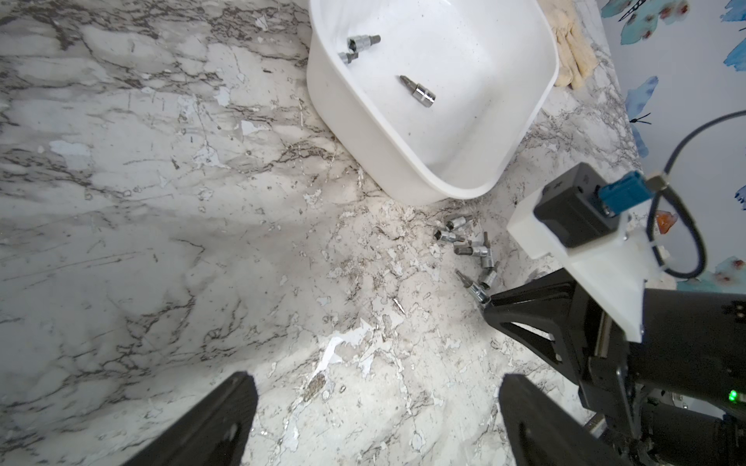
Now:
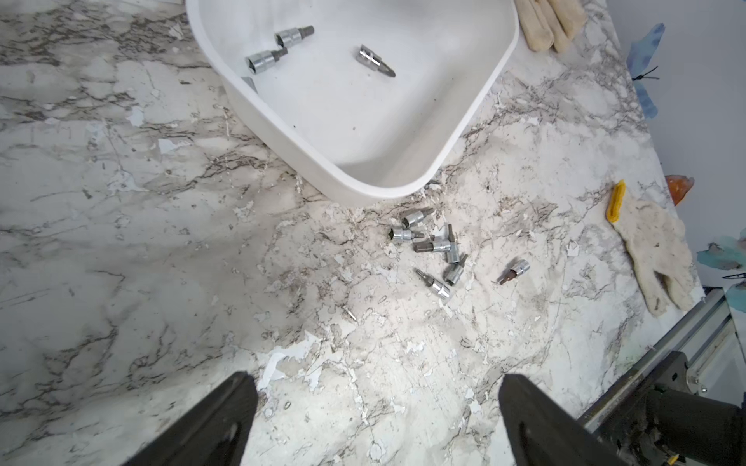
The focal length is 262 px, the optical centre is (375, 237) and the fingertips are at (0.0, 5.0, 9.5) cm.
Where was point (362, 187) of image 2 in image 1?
[435, 180]
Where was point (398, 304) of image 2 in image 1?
[440, 301]
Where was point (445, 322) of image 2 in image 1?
[478, 322]
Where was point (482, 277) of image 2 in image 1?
[509, 284]
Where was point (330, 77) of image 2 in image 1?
[391, 84]
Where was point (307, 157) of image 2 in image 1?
[391, 143]
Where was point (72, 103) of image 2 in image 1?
[167, 75]
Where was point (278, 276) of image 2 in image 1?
[339, 263]
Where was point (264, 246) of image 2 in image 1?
[328, 233]
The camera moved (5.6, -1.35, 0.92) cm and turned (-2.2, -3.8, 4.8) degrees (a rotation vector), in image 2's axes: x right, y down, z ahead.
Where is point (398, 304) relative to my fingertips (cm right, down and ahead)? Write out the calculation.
In image 1: (440, 301)
Lens distortion: small
Corrected for the turn = (440, 301) rotated by (2.2, 3.8, -4.8) degrees = (463, 285)
Disparity in x = 463 - 398 = 65 px
Pixels from centre = 463 - 375 = 88 px
Depth = (focal length * move right - pixels from centre * move ahead) / disparity = (262 * 5.6 - 88 * 0.92) / 65 = (1467.2 - 80.96) / 65 = 1386.24 / 65 = 21.3 cm
Right of the camera ~ 1.9 cm
Down from the camera ~ 5.1 cm
Offset = (right, down, depth) - fingertips = (1.9, 5.1, 21.3) - (0.0, 5.0, 9.5) = (1.9, 0.1, 11.8) cm
If I closed now, would that point be between the fingertips? no
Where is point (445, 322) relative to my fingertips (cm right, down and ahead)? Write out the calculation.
In image 1: (478, 322)
Lens distortion: small
Corrected for the turn = (478, 322) rotated by (2.2, 3.8, -4.8) degrees = (504, 304)
Disparity in x = 504 - 445 = 59 px
Pixels from centre = 504 - 375 = 129 px
Depth = (focal length * move right - pixels from centre * move ahead) / disparity = (262 * 5.6 - 129 * 0.92) / 59 = (1467.2 - 118.68) / 59 = 1348.52 / 59 = 22.9 cm
Right of the camera ~ 6.0 cm
Down from the camera ~ 6.9 cm
Offset = (right, down, depth) - fingertips = (6.0, 6.9, 22.9) - (0.0, 5.0, 9.5) = (6.0, 1.9, 13.4) cm
If I closed now, would that point be between the fingertips? no
